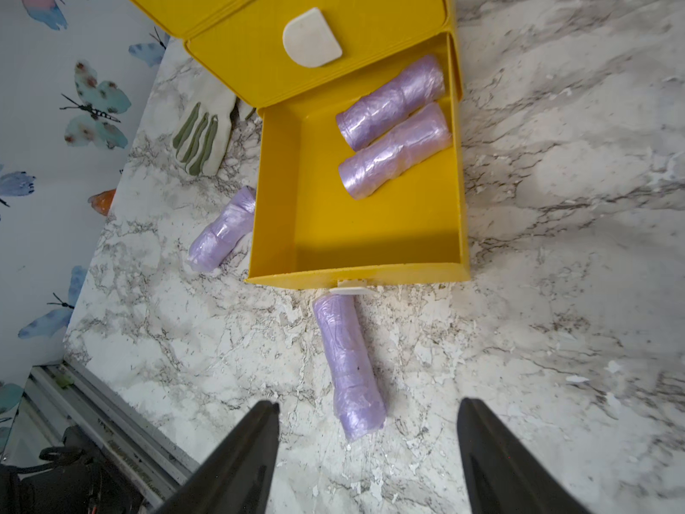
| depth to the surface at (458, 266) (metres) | 0.179 |
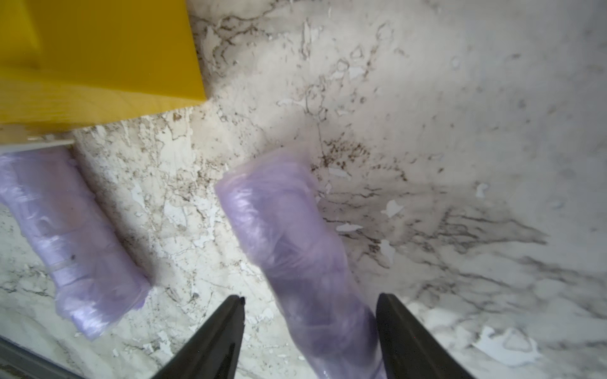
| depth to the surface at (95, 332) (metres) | 0.120 |
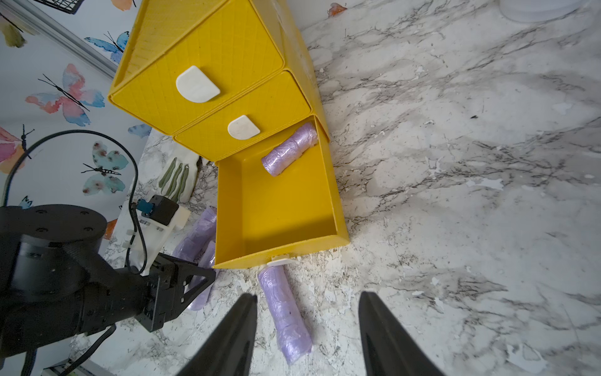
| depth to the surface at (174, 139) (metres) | 0.292 |
